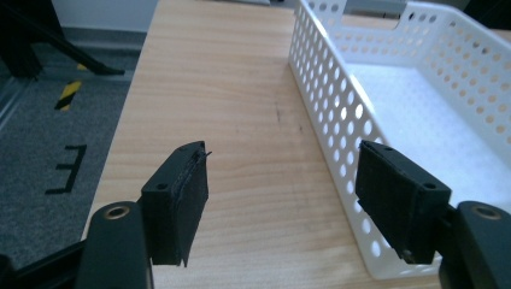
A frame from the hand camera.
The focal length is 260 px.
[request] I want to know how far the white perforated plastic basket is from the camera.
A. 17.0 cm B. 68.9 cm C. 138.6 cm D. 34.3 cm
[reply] D. 34.3 cm
